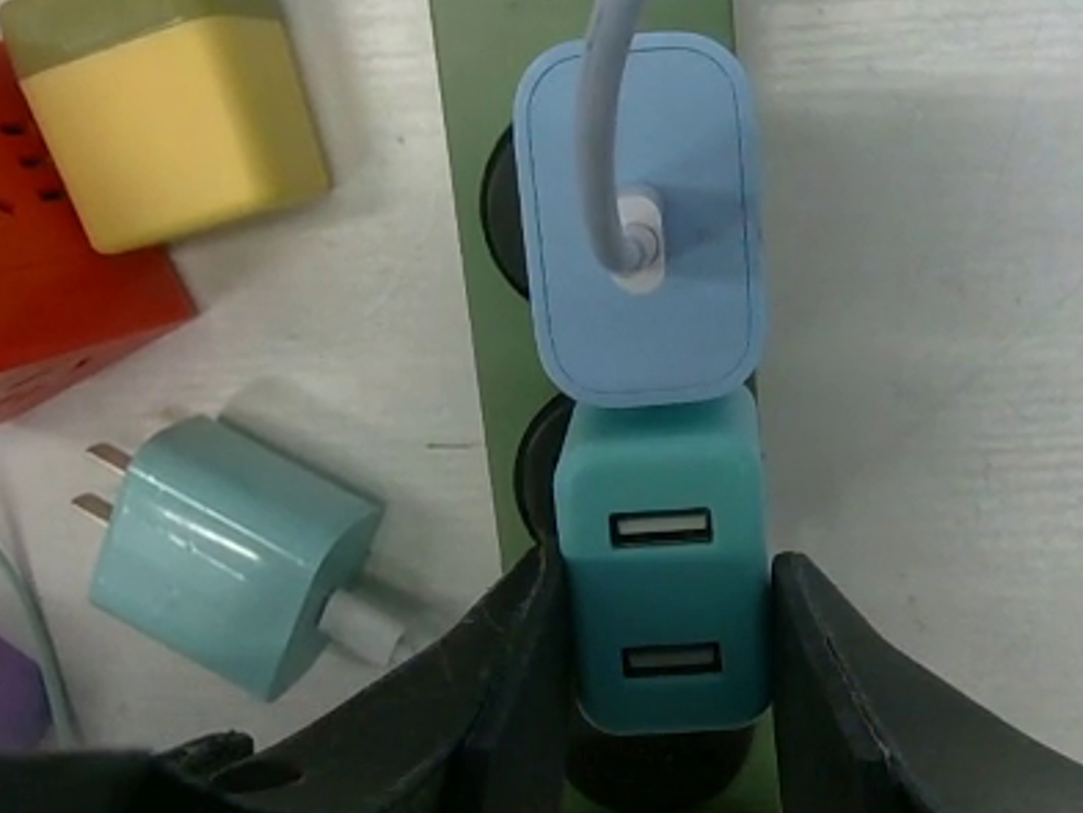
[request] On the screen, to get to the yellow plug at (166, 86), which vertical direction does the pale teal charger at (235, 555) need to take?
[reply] up
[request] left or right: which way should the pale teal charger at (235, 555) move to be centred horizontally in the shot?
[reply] right
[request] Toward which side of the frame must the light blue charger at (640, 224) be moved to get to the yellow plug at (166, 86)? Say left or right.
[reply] left
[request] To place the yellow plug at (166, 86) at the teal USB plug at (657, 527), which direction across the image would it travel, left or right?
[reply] right
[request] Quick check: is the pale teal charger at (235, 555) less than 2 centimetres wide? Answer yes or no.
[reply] no
